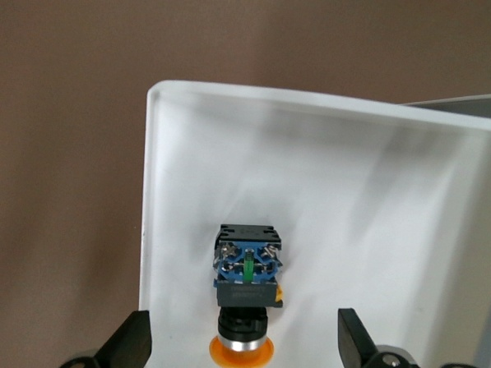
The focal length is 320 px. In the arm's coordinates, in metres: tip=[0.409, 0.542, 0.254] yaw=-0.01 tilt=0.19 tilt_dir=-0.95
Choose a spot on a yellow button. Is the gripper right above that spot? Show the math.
Yellow button: pixel (247, 304)
Spot straight below the gripper: (241, 292)
Gap right in the image ≈ 0.002 m
Gap up in the image ≈ -0.008 m
Image right, in the arm's axes = (cos(yaw), sin(yaw)) = (cos(-0.01), sin(-0.01)) = (1.000, -0.010)
Image up, in the arm's axes = (-sin(yaw), cos(yaw)) = (0.010, 1.000)
Move = gap right × image right + gap up × image up = 0.002 × (1.000, -0.010) + (-0.008) × (0.010, 1.000) = (0.002, -0.008) m
New position = tip + move = (0.409, 0.542) + (0.002, -0.008) = (0.411, 0.534) m
Distance to move = √(0.002² + (-0.008)²) = 0.008 m
Lined up (within 0.02 m)? 0.008 < 0.02, so yes
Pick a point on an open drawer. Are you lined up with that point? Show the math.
Open drawer: pixel (345, 205)
Spot straight below the gripper: (241, 292)
Gap right in the image ≈ 0.067 m
Gap up in the image ≈ 0.044 m
Image right, in the arm's axes = (cos(yaw), sin(yaw)) = (cos(-0.01), sin(-0.01)) = (1.000, -0.010)
Image up, in the arm's axes = (-sin(yaw), cos(yaw)) = (0.010, 1.000)
Move = gap right × image right + gap up × image up = 0.067 × (1.000, -0.010) + 0.044 × (0.010, 1.000) = (0.067, 0.043) m
New position = tip + move = (0.409, 0.542) + (0.067, 0.043) = (0.476, 0.585) m
Distance to move = √(0.067² + 0.043²) = 0.080 m
Lined up (within 0.02 m)? 0.080 ≥ 0.02, so no
